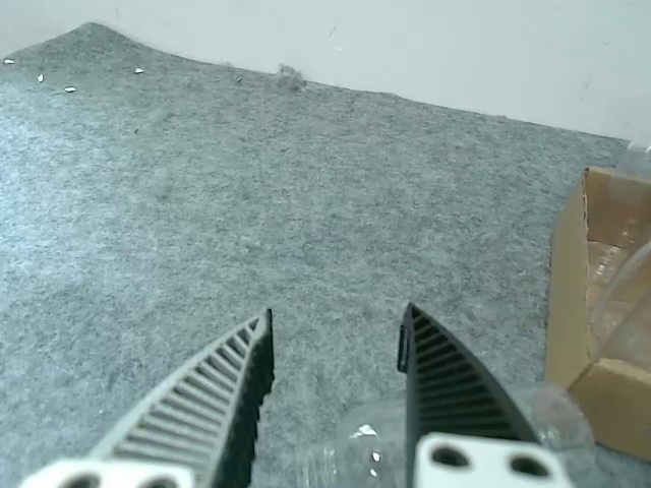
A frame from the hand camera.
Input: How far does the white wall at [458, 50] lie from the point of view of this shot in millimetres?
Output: 415 mm.
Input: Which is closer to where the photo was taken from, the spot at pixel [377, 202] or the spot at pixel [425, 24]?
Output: The spot at pixel [377, 202].
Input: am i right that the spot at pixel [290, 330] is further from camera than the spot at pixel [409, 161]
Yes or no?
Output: No.
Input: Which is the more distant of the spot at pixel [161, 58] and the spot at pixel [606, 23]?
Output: The spot at pixel [161, 58].
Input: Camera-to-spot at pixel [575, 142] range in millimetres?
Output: 411 mm.
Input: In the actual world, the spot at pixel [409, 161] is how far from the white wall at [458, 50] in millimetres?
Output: 123 mm.
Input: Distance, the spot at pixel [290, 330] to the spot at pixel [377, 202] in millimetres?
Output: 130 mm.
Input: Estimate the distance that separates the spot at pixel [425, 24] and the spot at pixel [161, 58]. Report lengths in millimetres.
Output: 277 mm.
